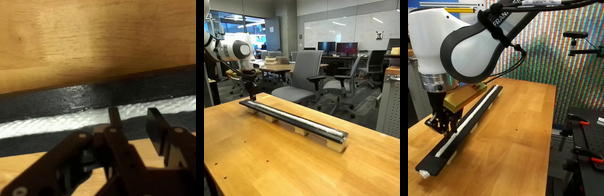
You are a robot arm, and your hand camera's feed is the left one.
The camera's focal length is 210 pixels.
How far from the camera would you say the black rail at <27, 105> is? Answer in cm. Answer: 20.3 cm
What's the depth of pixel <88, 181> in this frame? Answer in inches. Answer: 12.1 in
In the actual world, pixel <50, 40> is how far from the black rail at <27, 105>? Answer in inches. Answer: 3.1 in
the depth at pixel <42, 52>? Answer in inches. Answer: 9.4 in
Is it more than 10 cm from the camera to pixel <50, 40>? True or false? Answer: true
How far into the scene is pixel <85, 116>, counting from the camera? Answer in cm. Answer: 20.4 cm
